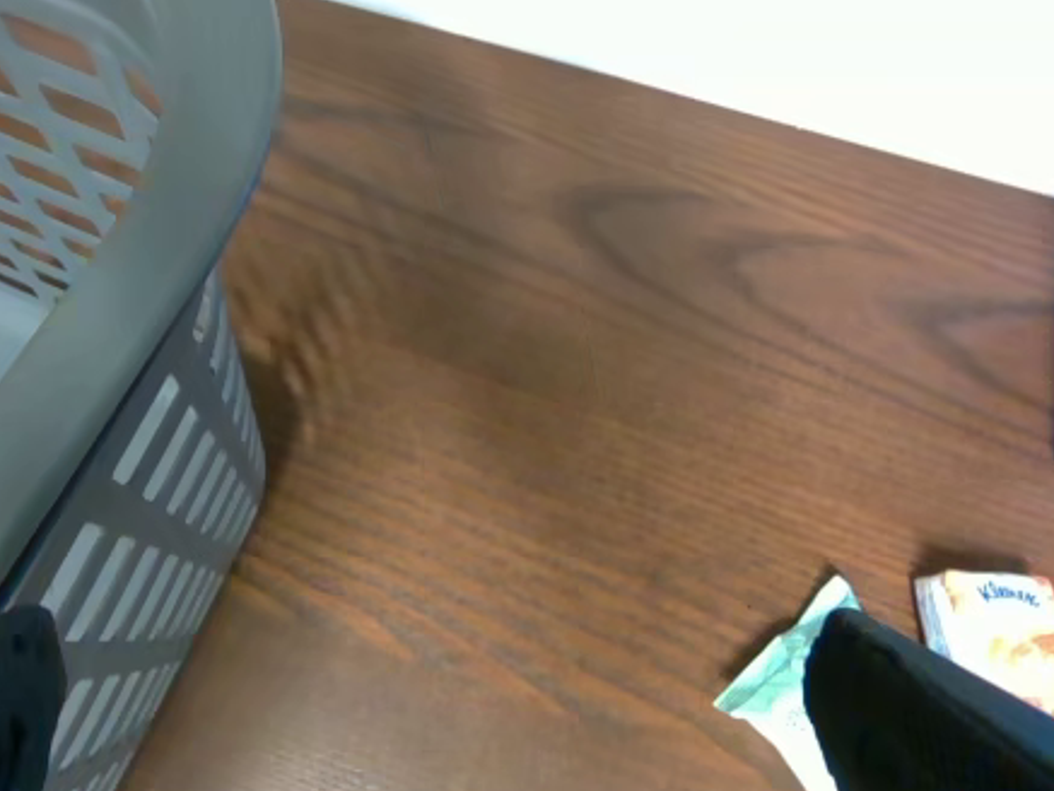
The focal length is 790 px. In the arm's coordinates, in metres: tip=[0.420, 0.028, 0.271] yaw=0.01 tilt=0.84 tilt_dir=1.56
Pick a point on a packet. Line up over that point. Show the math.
Packet: at (765, 695)
Where the gripper would land: (406, 680)
Offset right in the picture ≈ 0.163 m
Offset up in the picture ≈ -0.005 m
Picture right, in the arm's axes = (cos(yaw), sin(yaw)) = (cos(0.01), sin(0.01)) = (1.000, 0.010)
Picture up, in the arm's axes = (-sin(yaw), cos(yaw)) = (-0.010, 1.000)
Move = offset right × picture right + offset up × picture up = 0.163 × (1.000, 0.010) + (-0.005) × (-0.010, 1.000) = (0.163, -0.003) m
Goal = tip + move = (0.420, 0.028) + (0.163, -0.003) = (0.583, 0.025) m
Distance to move = √(0.163² + (-0.003)²) = 0.163 m
Lined up to begin with (within 0.02 m)? 0.163 ≥ 0.02, so no
